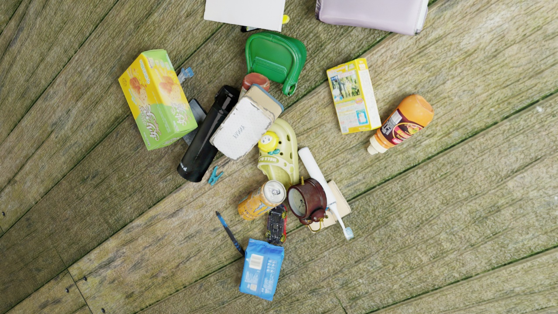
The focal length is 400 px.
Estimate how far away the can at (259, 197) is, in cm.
92.7
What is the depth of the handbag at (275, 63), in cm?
86.3
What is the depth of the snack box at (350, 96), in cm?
80.6
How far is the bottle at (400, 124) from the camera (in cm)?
78.8
